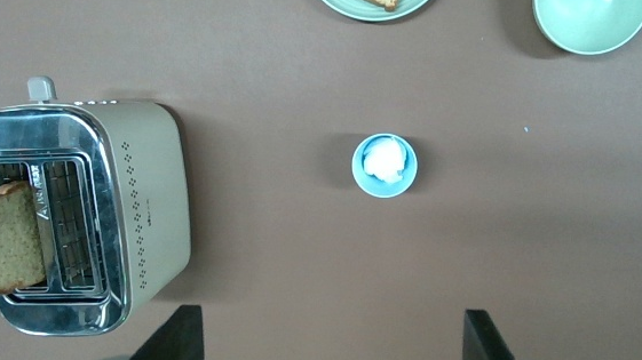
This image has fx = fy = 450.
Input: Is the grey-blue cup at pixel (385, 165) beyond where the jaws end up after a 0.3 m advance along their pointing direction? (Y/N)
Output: Y.
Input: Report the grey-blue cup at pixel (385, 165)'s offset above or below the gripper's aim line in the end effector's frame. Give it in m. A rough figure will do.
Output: It's 0.03 m up.
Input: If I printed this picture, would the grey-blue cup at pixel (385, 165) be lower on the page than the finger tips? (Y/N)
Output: N.
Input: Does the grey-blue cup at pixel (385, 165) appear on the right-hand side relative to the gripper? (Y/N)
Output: Y.
